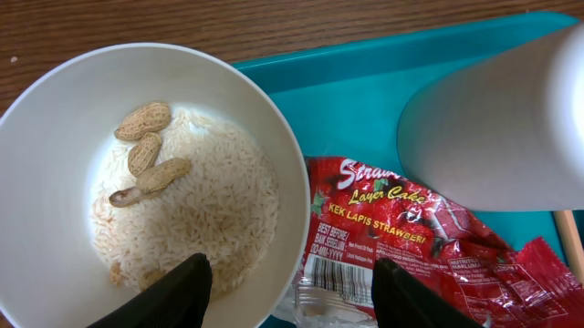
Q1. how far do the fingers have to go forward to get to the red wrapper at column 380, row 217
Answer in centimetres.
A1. 5

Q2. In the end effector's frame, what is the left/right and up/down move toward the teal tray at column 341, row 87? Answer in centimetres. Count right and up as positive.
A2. (3, 4)

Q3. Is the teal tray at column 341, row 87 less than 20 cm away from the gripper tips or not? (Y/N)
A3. Y

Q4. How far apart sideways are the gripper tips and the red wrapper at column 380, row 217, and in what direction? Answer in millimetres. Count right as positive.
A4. 43

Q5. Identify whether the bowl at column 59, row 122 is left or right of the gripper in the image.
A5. left

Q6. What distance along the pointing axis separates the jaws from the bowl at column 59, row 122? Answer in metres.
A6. 0.04

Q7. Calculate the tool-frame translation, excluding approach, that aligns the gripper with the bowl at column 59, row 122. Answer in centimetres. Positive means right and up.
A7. (-9, 4)

